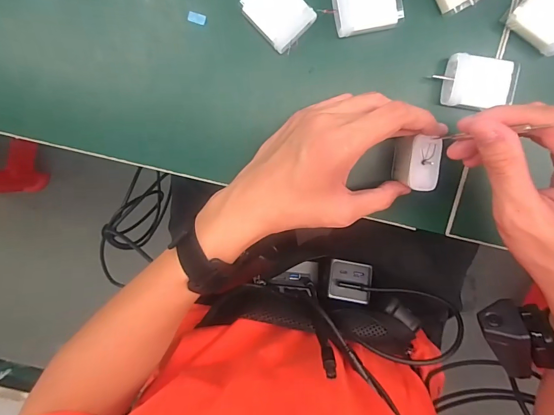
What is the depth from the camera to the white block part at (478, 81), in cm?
28.7
